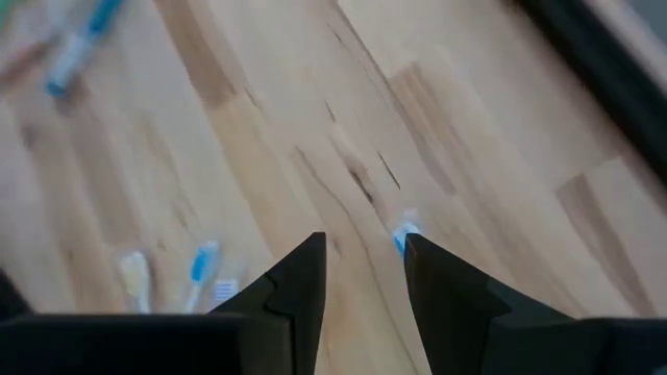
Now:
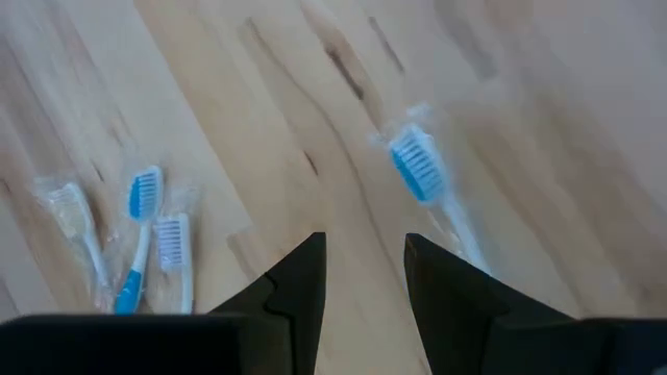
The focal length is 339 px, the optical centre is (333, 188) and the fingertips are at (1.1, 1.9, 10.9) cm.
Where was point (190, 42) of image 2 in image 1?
[252, 158]
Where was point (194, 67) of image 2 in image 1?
[253, 174]
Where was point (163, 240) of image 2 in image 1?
[218, 298]
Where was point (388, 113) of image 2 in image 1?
[389, 213]
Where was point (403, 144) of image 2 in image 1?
[401, 233]
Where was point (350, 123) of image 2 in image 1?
[364, 218]
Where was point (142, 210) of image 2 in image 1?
[202, 275]
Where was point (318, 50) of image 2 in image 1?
[344, 170]
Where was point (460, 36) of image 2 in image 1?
[433, 168]
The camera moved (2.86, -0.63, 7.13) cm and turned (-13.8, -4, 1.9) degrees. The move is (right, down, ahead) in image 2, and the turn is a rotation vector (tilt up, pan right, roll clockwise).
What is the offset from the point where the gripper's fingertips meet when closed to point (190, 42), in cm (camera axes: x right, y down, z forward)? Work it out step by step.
Match in image 1: (252, 158)
Lens distortion: small
Corrected for the turn = (252, 158) rotated by (13.8, 4, -1.9) degrees = (271, 76)
Disparity in x = 271 - 190 = 81 px
Pixels from centre = 271 - 333 = -62 px
Depth = (focal length · move right - pixels from centre · move ahead) / disparity = (339 · 2.86 - (-62) · 7.13) / 81 = (969.54 - (-442.06)) / 81 = 1411.6 / 81 = 17.4 cm
Right of the camera = (x - centre x) · depth / focal length = (190 - 333) · 17.4 / 339 = -7.3 cm
Down from the camera = (y - centre y) · depth / focal length = (42 - 188) · 17.4 / 339 = -7.5 cm
Offset = (right, down, depth) - fingertips = (-7.3, -7.5, 17.4) - (1.1, 1.9, 10.9) = (-8.4, -9.4, 6.5) cm
Between the fingers? no
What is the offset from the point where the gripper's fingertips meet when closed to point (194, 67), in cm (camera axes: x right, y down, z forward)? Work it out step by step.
Match in image 1: (253, 174)
Lens distortion: small
Corrected for the turn = (253, 174) rotated by (13.8, 4, -1.9) degrees = (273, 93)
Disparity in x = 273 - 194 = 79 px
Pixels from centre = 273 - 333 = -60 px
Depth = (focal length · move right - pixels from centre · move ahead) / disparity = (339 · 2.86 - (-60) · 7.13) / 79 = (969.54 - (-427.8)) / 79 = 1397.34 / 79 = 17.7 cm
Right of the camera = (x - centre x) · depth / focal length = (194 - 333) · 17.7 / 339 = -7.3 cm
Down from the camera = (y - centre y) · depth / focal length = (67 - 188) · 17.7 / 339 = -6.3 cm
Offset = (right, down, depth) - fingertips = (-7.3, -6.3, 17.7) - (1.1, 1.9, 10.9) = (-8.4, -8.2, 6.8) cm
Between the fingers? no
